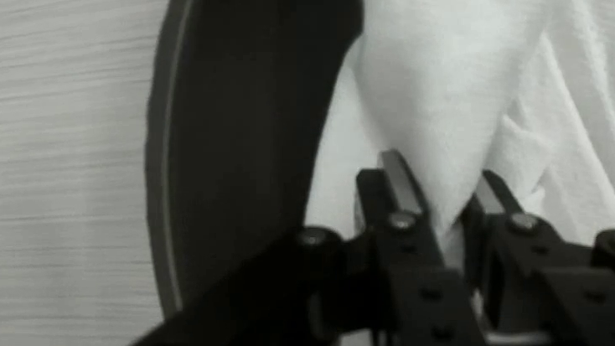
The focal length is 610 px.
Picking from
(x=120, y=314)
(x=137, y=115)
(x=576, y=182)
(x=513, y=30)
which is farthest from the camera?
(x=120, y=314)

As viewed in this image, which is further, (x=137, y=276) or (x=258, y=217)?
(x=137, y=276)

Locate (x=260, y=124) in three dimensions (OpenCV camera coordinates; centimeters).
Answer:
(-1.5, -1.6, 19.7)

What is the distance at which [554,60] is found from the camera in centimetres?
17.5

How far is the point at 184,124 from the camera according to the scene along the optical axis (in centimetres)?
17.6

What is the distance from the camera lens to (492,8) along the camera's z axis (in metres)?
0.148

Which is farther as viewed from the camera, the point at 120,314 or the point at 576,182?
the point at 120,314

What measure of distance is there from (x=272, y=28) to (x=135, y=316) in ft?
0.441

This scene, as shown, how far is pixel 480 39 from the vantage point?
147 mm

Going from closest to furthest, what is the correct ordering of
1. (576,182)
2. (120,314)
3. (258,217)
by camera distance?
(576,182), (258,217), (120,314)

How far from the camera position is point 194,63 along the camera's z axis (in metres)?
0.171

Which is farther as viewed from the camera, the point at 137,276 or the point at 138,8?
the point at 137,276

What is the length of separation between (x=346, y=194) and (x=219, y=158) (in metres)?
0.042

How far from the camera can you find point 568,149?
17.4 cm

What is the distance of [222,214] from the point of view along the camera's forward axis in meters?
0.193

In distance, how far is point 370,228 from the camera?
0.132 metres

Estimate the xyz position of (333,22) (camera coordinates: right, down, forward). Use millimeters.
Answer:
(8, -48, 194)

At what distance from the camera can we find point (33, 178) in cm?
25.2

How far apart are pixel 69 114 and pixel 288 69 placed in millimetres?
98

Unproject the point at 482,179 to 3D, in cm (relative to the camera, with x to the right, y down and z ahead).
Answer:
(4.3, 0.2, 15.1)

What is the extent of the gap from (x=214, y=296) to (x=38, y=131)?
0.173 m

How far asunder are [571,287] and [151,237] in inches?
4.58

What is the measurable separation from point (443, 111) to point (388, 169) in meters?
0.022
